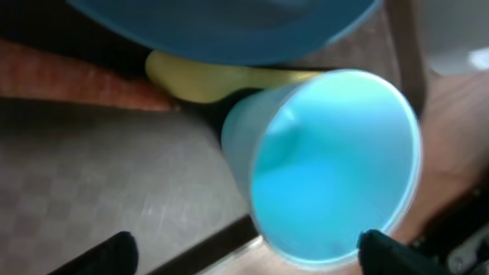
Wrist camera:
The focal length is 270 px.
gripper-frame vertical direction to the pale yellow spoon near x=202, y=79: Up.
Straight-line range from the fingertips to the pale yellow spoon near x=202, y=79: 0.097 m.
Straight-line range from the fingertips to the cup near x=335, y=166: 0.074 m.
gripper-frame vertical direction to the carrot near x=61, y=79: Up.
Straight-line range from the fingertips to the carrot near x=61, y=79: 0.106 m.
